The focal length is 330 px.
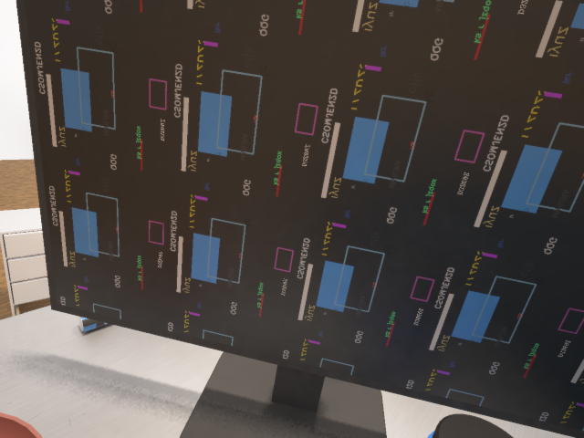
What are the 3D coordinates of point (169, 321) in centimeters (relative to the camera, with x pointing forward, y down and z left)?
(37.3, 11.4, 13.7)

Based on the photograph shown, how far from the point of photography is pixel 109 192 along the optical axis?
0.333 metres

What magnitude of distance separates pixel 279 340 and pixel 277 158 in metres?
0.194

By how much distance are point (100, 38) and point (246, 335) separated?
31.2cm

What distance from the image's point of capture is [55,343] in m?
0.444

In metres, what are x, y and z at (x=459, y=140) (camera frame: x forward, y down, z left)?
(0.266, -0.063, -0.133)

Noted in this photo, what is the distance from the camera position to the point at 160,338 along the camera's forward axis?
0.482 metres

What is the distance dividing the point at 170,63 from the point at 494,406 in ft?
1.478

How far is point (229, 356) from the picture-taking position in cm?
45.6

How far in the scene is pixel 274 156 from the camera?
294mm

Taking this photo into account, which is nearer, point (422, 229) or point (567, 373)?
point (422, 229)

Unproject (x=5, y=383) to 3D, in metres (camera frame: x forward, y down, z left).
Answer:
(0.380, 0.187, 0.325)

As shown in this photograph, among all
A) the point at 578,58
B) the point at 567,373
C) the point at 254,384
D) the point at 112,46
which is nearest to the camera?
the point at 578,58

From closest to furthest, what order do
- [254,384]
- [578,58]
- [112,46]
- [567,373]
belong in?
[578,58], [112,46], [567,373], [254,384]

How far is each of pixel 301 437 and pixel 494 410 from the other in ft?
0.663

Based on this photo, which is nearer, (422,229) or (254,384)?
(422,229)

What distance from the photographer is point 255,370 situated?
44.1cm

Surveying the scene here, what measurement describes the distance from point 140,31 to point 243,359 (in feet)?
1.292

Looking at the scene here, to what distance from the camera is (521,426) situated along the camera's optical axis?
43.2cm

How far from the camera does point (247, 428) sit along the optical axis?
0.363 metres

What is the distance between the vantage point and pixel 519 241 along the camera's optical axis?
0.284 m

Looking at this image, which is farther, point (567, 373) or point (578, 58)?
point (567, 373)

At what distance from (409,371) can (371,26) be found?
32.2 centimetres
